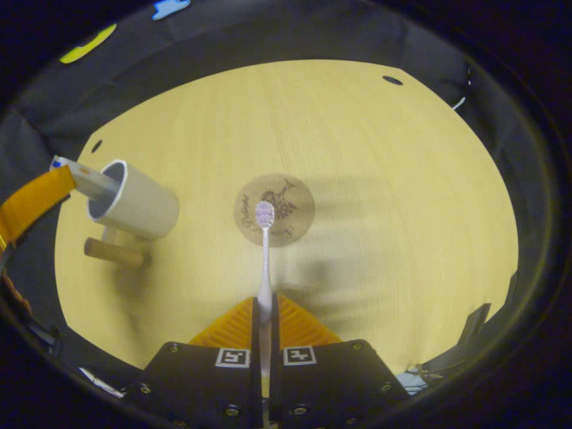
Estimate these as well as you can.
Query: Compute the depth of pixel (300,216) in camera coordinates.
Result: Roughly 21.8 centimeters.
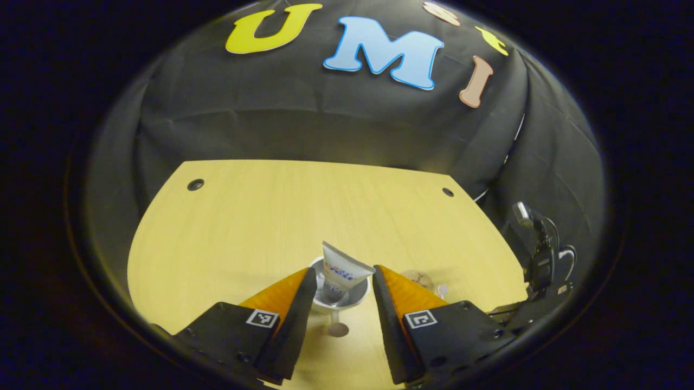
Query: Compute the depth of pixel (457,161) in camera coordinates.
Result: Roughly 76.7 centimeters.
